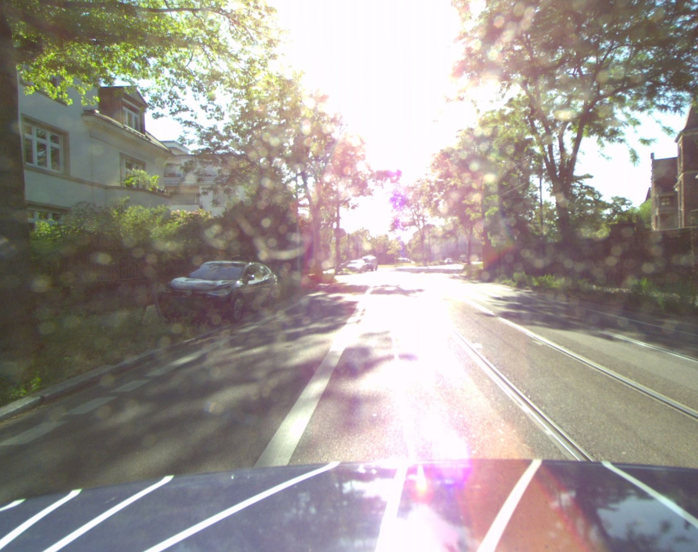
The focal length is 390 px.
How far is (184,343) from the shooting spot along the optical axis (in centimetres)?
857

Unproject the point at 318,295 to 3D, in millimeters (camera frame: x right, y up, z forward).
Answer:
(-1307, -939, 19378)

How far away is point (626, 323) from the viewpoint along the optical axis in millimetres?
8928

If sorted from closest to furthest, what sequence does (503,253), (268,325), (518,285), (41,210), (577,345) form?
1. (577,345)
2. (268,325)
3. (41,210)
4. (518,285)
5. (503,253)

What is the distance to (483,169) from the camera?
2346 cm

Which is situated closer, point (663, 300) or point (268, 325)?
point (663, 300)

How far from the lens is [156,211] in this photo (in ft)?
65.9

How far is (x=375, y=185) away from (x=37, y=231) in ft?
97.6

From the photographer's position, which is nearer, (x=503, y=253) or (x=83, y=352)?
(x=83, y=352)

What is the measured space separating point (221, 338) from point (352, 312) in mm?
4159

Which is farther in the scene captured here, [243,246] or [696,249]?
[243,246]

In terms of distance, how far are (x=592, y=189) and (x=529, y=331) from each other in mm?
40628

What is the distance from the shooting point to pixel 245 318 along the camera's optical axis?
12.3 metres

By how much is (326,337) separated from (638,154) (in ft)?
53.1

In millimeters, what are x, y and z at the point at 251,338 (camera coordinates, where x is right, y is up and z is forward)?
(-2145, -1417, 9471)

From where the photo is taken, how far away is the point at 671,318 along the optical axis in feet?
27.8

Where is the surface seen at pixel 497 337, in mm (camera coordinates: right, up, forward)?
(3087, -1278, 7774)

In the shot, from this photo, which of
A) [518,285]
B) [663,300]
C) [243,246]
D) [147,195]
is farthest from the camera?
[243,246]

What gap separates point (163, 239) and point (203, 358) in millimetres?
13578

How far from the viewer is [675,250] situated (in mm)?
12488

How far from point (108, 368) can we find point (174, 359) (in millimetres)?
1269

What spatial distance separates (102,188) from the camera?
20023 mm

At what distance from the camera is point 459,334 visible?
27.6ft
